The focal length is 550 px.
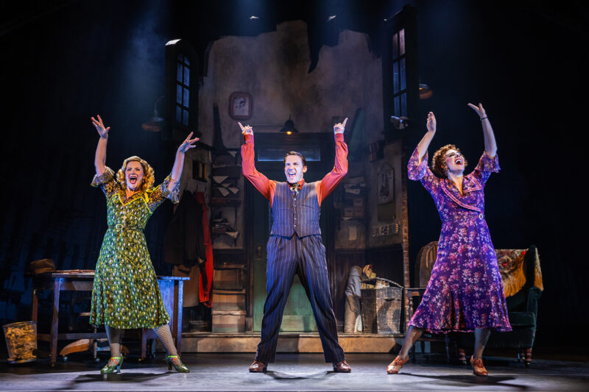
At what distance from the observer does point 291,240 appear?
3971 mm

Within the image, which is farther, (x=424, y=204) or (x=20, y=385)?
(x=424, y=204)

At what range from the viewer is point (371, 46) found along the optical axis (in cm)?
800

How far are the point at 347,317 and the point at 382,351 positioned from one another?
1.17 m

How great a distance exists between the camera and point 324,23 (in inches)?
325

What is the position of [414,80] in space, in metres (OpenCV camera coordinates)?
(1.53, -1.47, 7.00)

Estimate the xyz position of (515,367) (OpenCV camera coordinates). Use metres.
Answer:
(1.78, 1.39, 4.44)

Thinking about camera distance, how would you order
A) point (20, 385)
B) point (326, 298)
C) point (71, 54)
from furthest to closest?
point (71, 54) > point (326, 298) > point (20, 385)

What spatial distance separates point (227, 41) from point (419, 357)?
5254mm

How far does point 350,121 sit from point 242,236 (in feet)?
7.54

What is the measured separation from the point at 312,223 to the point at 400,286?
9.44ft

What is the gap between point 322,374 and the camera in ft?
12.6

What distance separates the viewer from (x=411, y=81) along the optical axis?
7004 millimetres

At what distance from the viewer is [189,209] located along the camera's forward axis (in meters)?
7.22

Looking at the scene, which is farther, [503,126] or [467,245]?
[503,126]

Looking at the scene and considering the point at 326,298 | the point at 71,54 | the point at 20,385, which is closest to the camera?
the point at 20,385

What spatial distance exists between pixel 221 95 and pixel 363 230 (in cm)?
286

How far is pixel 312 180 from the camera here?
7941 mm

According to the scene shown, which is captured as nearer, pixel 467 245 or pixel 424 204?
pixel 467 245

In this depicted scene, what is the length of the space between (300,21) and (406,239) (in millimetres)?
3717

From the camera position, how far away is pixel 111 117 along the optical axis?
7.58 metres

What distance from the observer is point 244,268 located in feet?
25.3

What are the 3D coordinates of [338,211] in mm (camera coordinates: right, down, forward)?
(628, 222, 7879)
